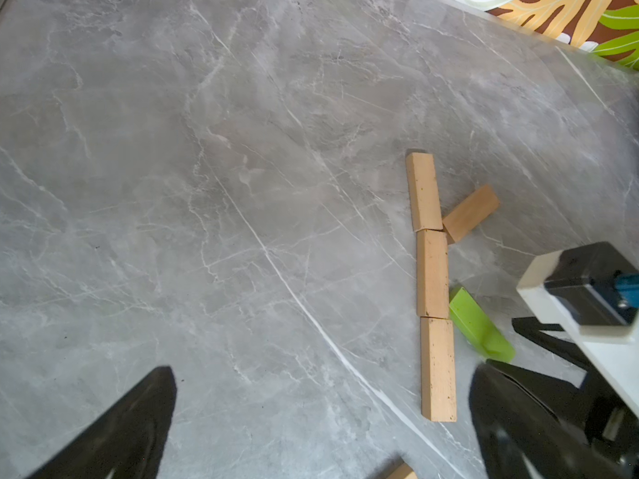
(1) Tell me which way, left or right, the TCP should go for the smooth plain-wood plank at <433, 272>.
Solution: Right
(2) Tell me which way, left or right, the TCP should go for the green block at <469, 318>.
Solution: Right
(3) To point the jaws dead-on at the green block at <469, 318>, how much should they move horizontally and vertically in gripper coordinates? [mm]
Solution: Right 138 mm, down 123 mm
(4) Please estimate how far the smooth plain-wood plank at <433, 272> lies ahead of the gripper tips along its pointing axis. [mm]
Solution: 167 mm
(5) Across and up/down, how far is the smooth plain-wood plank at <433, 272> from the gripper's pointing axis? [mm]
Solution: Right 105 mm, down 88 mm
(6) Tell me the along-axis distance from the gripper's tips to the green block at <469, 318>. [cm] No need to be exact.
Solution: 15 cm
